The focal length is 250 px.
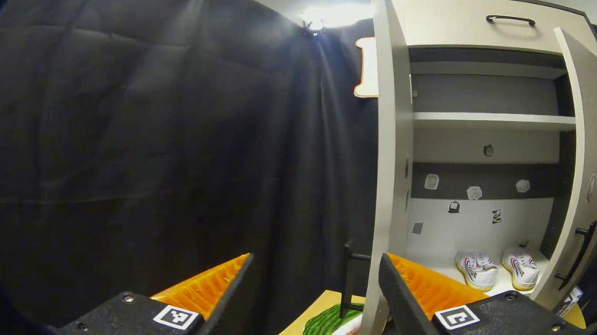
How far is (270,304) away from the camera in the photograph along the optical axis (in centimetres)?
78.6

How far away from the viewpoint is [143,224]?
1.487ft

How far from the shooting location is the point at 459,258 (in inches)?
21.69

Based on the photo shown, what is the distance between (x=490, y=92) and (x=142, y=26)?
94.2cm

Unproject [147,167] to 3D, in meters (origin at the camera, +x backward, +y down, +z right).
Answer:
(-0.463, 0.005, -0.330)

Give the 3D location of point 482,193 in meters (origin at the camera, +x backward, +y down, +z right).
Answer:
(-0.573, 0.102, 0.538)

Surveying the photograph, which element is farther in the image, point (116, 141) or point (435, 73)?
point (435, 73)

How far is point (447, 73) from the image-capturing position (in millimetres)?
541

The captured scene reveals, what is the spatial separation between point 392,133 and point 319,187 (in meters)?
0.786

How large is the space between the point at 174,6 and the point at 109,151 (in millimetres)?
448

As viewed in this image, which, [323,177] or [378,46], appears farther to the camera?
[323,177]

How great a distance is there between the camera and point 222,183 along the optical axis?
639mm

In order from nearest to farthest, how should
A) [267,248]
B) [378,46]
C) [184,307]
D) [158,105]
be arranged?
[184,307], [378,46], [158,105], [267,248]

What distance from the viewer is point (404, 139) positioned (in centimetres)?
25.2

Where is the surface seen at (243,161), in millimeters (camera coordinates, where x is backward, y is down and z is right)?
(-697, -17, -160)

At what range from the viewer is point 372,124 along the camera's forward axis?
34.07 inches

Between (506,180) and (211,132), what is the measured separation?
2.810 ft

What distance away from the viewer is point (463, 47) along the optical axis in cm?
34.2

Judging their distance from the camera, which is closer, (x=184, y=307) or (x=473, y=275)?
(x=184, y=307)

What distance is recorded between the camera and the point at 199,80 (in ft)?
1.828

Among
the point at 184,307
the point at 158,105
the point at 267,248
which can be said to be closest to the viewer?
the point at 184,307

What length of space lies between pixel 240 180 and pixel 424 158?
0.544m

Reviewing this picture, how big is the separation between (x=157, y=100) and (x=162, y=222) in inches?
12.25
